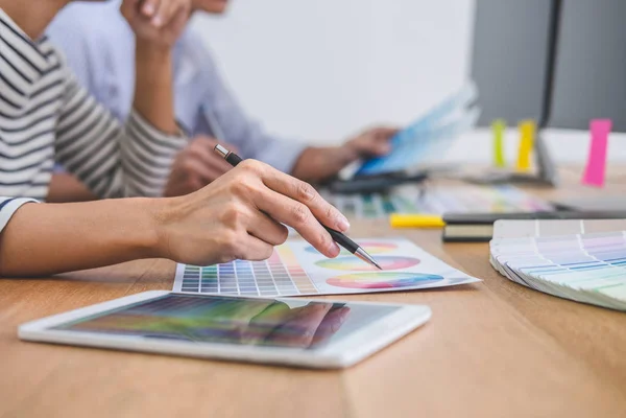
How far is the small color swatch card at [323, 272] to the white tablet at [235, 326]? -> ~185 mm.
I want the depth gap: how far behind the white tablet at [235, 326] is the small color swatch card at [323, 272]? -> ~176 mm.
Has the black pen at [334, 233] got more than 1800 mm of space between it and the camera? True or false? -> False.
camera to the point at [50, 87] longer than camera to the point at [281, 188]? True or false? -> True.
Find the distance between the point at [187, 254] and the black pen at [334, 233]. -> ~103 mm.
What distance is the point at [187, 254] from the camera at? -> ~814 mm.
